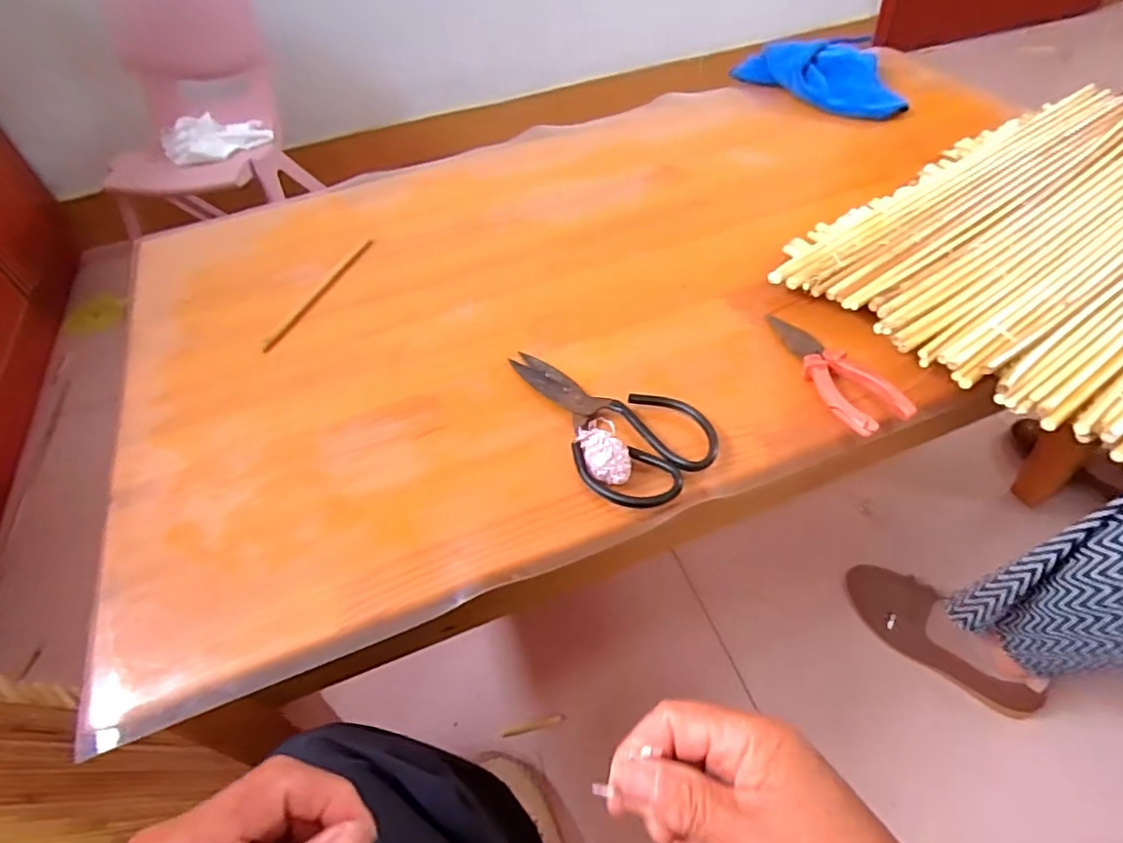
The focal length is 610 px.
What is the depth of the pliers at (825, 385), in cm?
49.8
